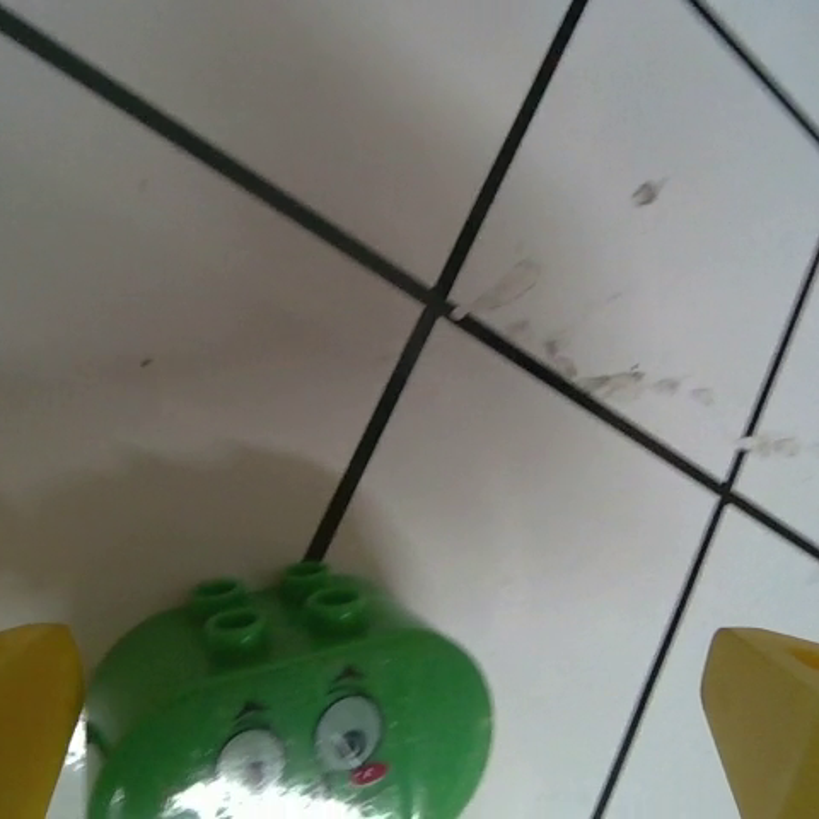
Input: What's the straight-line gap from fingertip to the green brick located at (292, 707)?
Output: 1.5 centimeters.
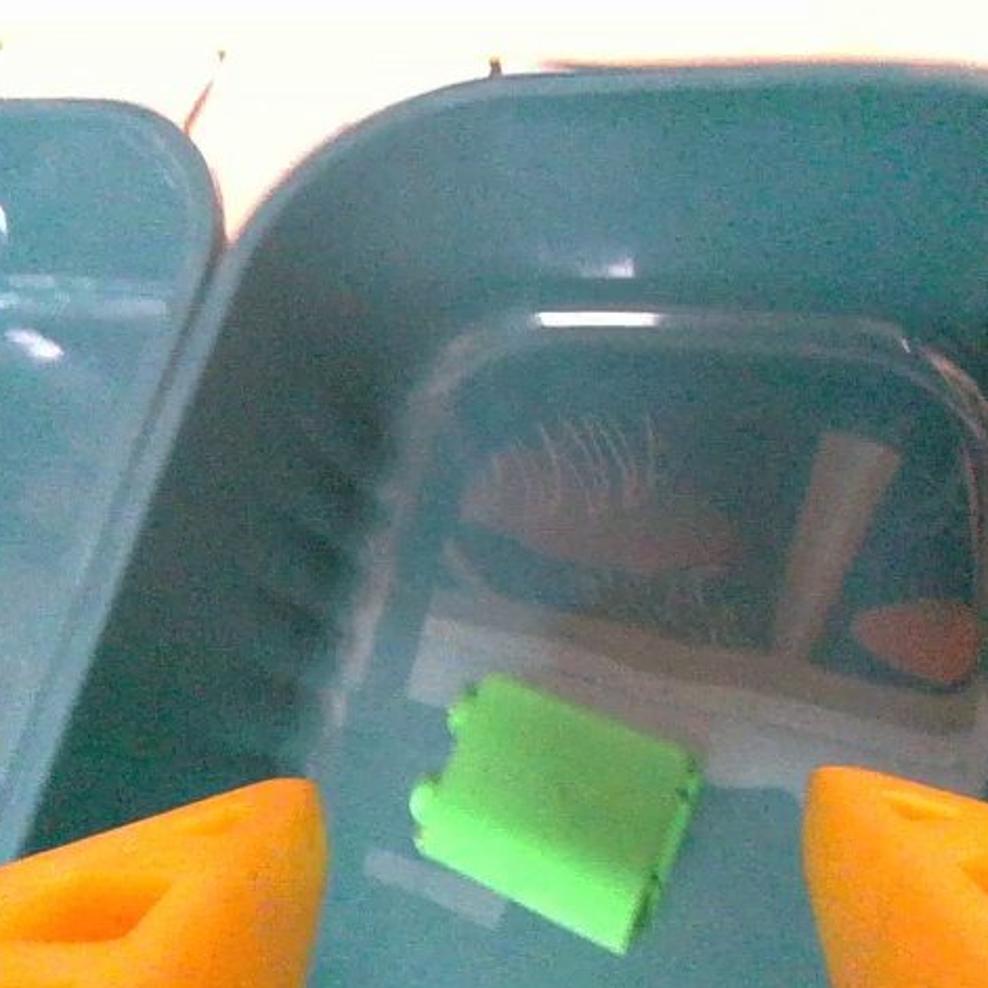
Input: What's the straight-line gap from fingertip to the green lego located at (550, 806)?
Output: 4.3 centimeters.
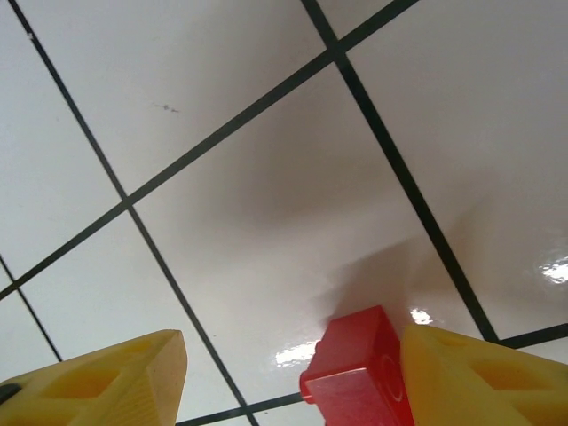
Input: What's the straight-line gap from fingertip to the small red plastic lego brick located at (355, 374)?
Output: 1.8 centimeters.
